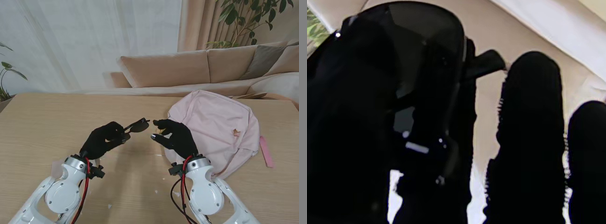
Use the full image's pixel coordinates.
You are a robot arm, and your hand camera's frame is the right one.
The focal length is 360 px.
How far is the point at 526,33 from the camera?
1.723ft

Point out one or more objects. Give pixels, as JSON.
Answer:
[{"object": "sunglasses", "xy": [426, 42]}]

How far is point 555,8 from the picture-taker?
511 mm

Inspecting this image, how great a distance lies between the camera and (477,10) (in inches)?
21.62

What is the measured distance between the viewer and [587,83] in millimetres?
485

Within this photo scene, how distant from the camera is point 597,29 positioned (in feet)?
1.62

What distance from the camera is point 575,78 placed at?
0.49m
